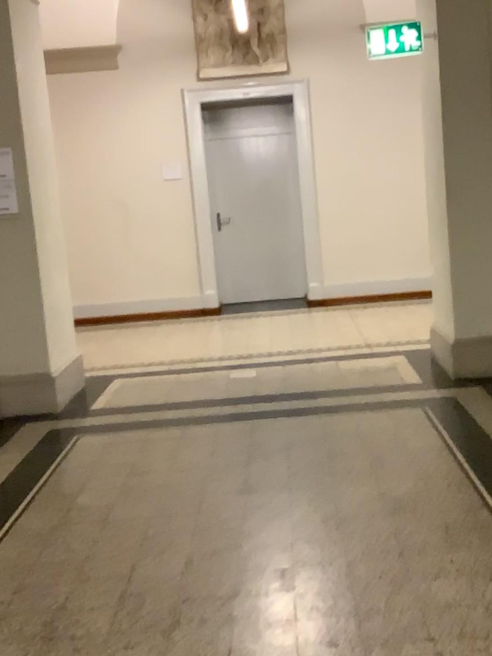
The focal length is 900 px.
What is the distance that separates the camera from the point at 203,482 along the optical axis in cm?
430

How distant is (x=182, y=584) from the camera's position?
323cm

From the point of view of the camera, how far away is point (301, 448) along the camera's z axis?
4.70m

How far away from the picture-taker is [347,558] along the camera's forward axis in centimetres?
333

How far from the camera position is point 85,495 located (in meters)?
4.26

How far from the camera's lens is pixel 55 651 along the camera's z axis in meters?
2.85
